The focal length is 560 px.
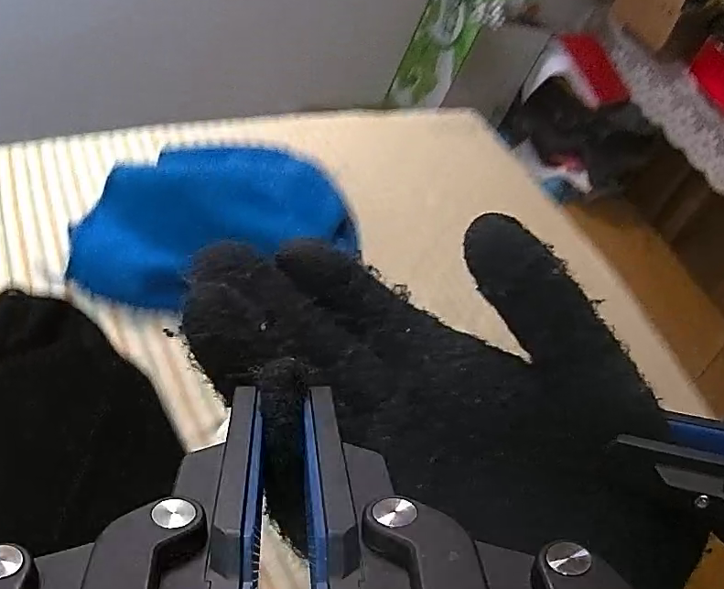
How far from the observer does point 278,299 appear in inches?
6.07

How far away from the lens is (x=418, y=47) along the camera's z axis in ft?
2.82

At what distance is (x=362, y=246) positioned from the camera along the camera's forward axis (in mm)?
345

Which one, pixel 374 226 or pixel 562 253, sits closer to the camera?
pixel 374 226

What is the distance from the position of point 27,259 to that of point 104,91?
0.47 metres

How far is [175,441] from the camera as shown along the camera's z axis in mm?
213

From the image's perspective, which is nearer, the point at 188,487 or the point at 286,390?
the point at 188,487

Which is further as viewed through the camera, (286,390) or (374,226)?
(374,226)

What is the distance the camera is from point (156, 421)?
212mm

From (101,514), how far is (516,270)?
0.17 metres

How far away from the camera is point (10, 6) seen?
461 millimetres

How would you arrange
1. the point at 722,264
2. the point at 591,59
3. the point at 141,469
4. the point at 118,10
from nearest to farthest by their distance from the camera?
the point at 141,469, the point at 118,10, the point at 591,59, the point at 722,264

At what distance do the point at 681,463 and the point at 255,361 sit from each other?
13.1 cm

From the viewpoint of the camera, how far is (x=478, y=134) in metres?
0.50

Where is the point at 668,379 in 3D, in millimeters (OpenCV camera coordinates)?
(239, 68, 388)

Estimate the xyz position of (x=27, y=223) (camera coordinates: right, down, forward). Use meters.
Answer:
(-0.178, -0.037, 0.261)

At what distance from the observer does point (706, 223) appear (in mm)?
1172

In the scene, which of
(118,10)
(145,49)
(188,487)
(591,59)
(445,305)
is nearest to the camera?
(188,487)

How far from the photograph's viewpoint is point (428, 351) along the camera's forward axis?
6.70 inches

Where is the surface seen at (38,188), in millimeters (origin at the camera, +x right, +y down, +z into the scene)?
(-182, -59, 278)

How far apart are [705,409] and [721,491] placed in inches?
12.45

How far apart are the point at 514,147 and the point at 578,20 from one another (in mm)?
362

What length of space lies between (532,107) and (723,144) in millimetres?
412
